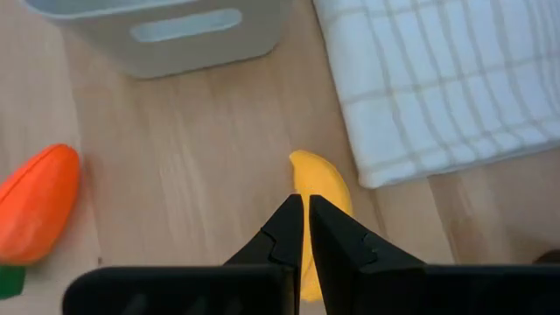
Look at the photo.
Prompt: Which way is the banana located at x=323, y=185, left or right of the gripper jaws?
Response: right

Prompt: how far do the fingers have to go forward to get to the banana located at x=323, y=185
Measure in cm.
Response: 6.5 cm

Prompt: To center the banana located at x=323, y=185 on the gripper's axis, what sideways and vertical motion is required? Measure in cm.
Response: 1.5 cm right / 2.0 cm down

